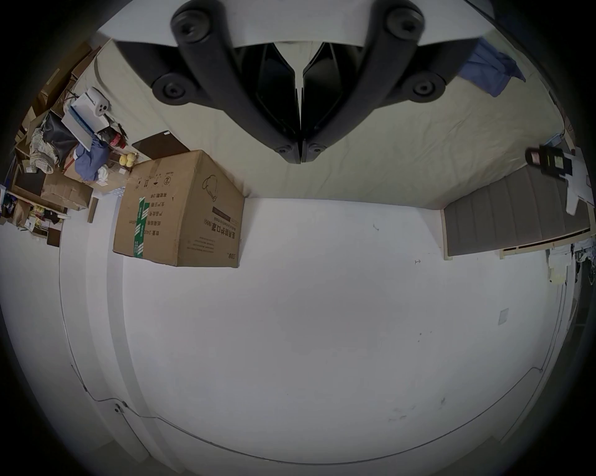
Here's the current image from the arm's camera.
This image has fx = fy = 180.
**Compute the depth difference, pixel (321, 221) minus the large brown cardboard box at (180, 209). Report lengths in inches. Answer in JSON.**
{"answer_in": 22.5}

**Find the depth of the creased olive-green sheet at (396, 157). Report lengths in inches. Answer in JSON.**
{"answer_in": 23.5}

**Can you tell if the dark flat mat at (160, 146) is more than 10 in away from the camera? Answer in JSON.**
{"answer": true}

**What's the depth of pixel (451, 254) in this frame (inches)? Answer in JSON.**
{"answer_in": 37.3}

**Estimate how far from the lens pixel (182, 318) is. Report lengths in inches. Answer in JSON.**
{"answer_in": 44.0}

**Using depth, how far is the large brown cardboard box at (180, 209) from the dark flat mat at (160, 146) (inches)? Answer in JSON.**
{"answer_in": 13.0}

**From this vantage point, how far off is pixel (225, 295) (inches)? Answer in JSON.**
{"answer_in": 44.4}

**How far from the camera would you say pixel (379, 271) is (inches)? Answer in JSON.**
{"answer_in": 42.4}

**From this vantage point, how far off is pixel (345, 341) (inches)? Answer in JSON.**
{"answer_in": 40.1}

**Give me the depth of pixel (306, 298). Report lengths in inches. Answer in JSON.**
{"answer_in": 42.8}

